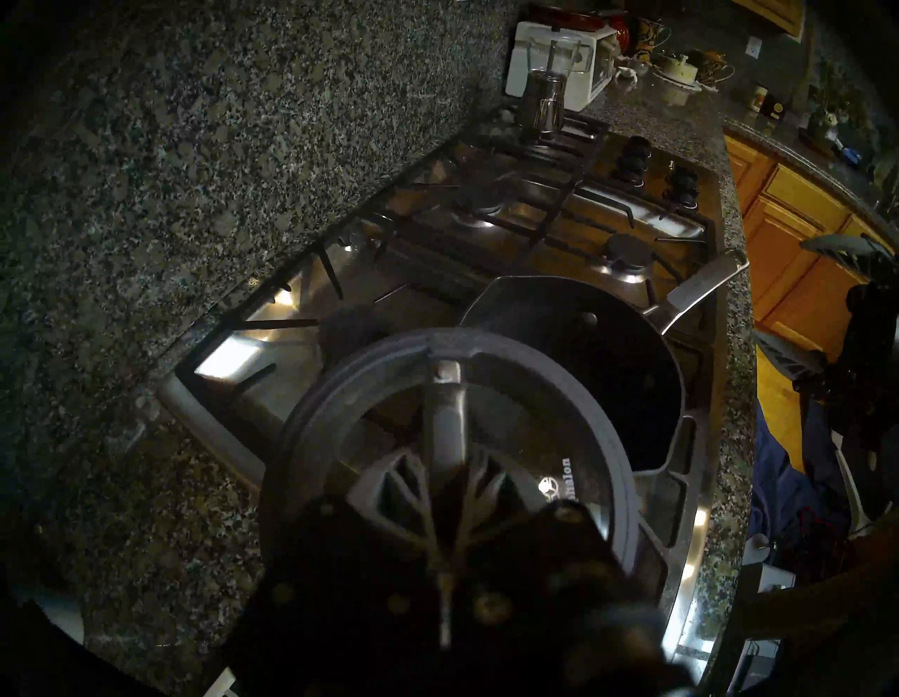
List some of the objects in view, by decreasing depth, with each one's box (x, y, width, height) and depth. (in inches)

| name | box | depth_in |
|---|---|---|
| wooden cabinet | [744, 195, 75, 127] | 45.8 |
| wooden cabinet | [725, 135, 50, 79] | 41.7 |
| white toaster oven | [505, 22, 115, 89] | 27.2 |
| gas stove | [160, 107, 567, 547] | 18.8 |
| black saucepan | [460, 250, 288, 221] | 10.1 |

